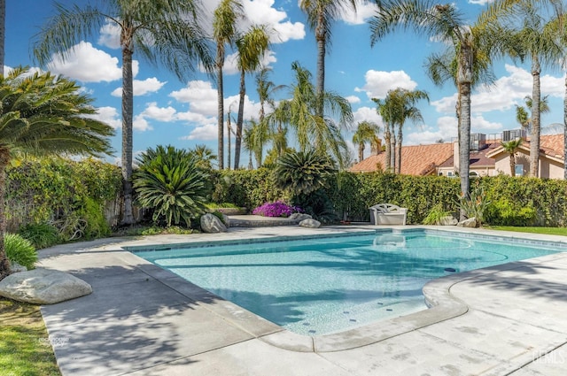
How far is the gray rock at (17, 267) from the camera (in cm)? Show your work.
Edges: (10, 267), (26, 267)
Actual span ≈ 22.6 cm
Span in pixels = 26 − 10 = 16 px
Focal length ≈ 380 px
Depth = focal length × actual span ÷ span in pixels = 380 × 22.6 ÷ 16 = 536.8 cm
